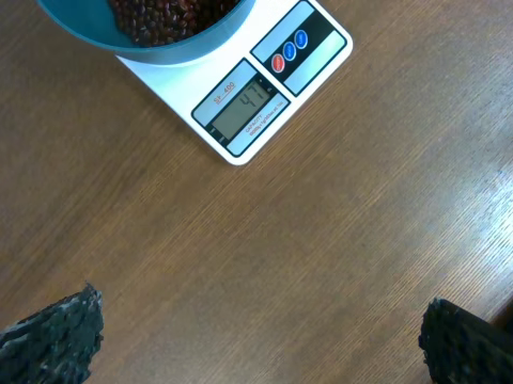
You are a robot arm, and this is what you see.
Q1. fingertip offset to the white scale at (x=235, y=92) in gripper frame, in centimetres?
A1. Left: 2.7 cm, up: 1.9 cm and forward: 23.2 cm.

